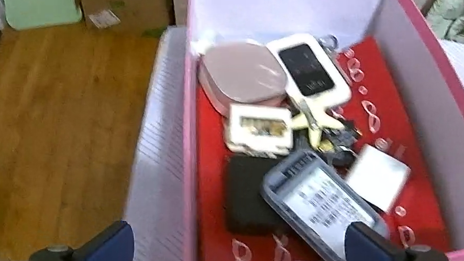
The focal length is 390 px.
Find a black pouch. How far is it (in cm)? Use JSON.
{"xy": [245, 198], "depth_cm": 28.4}
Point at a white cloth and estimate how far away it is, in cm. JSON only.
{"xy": [156, 127], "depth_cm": 34.8}
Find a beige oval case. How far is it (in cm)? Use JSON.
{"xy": [243, 72], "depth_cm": 34.9}
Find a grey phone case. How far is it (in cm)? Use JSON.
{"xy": [321, 206], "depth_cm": 28.2}
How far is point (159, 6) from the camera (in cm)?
140.1
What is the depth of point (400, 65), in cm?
35.2
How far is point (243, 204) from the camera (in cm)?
28.1
